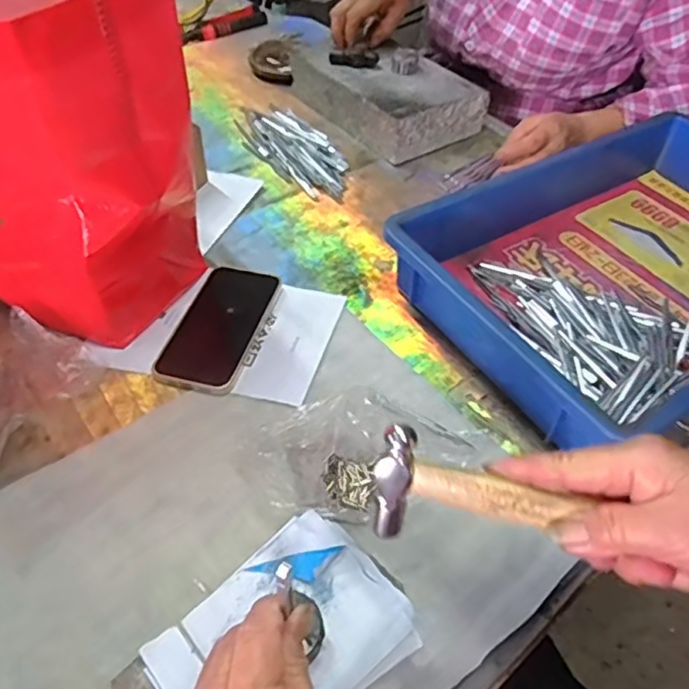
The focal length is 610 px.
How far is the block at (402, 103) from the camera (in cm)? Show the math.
Edges: (293, 47), (470, 136)
Actual size across the view ~ 27.2 cm
Size in the image = sqrt((470 - 293)**2 + (136 - 47)**2) = 198 px
Depth = focal length * actual size / size in the image = 610 * 27.2 / 198 = 83.8 cm
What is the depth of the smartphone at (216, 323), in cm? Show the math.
Edges: (247, 271), (186, 389)
Actual size across the view ~ 12.4 cm
Size in the image = sqrt((247 - 186)**2 + (389 - 271)**2) = 133 px
Depth = focal length * actual size / size in the image = 610 * 12.4 / 133 = 56.9 cm
